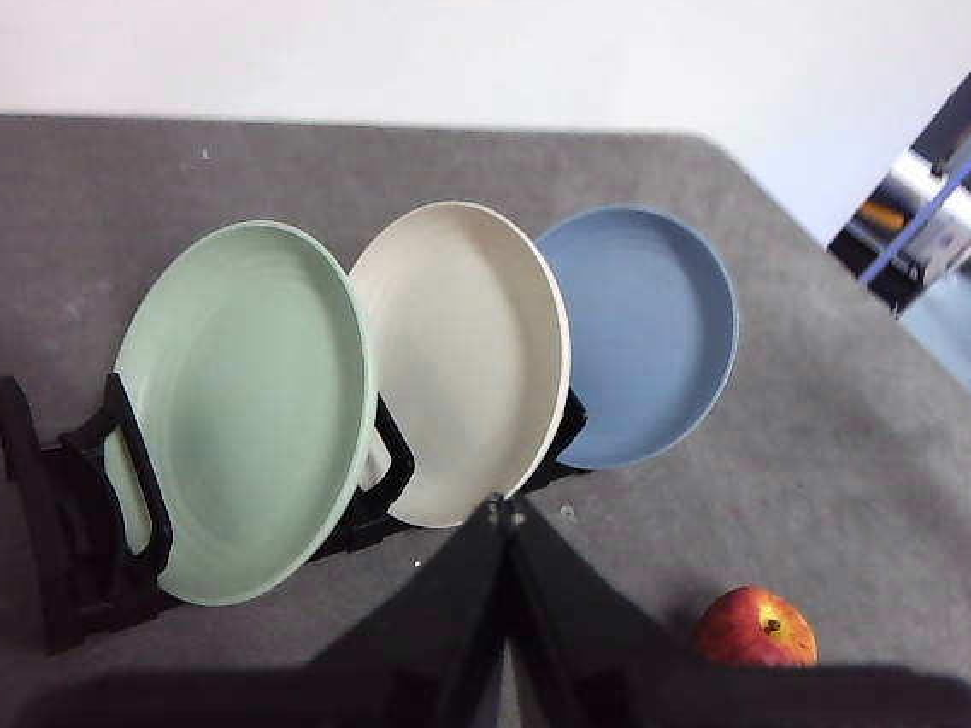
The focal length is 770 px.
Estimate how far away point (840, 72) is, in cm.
114.3
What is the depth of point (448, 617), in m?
0.088
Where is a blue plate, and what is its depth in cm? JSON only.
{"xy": [638, 334], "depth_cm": 56.1}
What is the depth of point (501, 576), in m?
0.110
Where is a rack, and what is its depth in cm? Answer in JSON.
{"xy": [65, 518], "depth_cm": 41.7}
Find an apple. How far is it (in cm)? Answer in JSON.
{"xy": [758, 631], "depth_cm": 47.6}
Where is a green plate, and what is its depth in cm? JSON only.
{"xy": [245, 404], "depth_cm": 41.6}
